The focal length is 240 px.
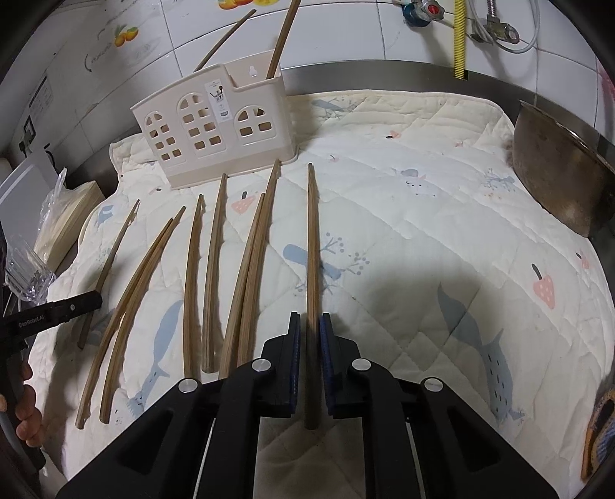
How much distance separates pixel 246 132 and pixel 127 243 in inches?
7.72

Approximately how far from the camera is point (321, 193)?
213mm

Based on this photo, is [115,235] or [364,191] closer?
[364,191]

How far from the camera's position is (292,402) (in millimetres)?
65

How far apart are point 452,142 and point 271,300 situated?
0.319 metres

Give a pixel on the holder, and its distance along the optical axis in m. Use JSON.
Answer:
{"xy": [207, 134], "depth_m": 0.231}

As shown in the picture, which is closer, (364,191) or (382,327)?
(382,327)

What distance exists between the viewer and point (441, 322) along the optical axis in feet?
0.372

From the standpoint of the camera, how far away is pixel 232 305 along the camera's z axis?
141mm

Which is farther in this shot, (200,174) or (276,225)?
(200,174)

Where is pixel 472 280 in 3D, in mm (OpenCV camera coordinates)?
(107, 12, 125)

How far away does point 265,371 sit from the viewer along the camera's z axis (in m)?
0.074

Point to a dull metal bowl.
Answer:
(558, 166)

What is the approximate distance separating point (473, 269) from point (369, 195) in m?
0.110

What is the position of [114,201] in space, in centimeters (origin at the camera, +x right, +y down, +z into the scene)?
(-34.7, -10.8, 31.1)

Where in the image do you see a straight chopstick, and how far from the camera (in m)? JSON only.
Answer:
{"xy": [312, 250], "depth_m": 0.161}

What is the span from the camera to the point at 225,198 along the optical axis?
9.34 inches

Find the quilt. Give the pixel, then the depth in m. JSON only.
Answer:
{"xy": [421, 192], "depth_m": 0.191}

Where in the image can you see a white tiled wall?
(345,29)

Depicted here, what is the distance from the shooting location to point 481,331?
10.3 cm

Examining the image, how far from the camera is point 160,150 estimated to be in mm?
245

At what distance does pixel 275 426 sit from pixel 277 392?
0.046 metres
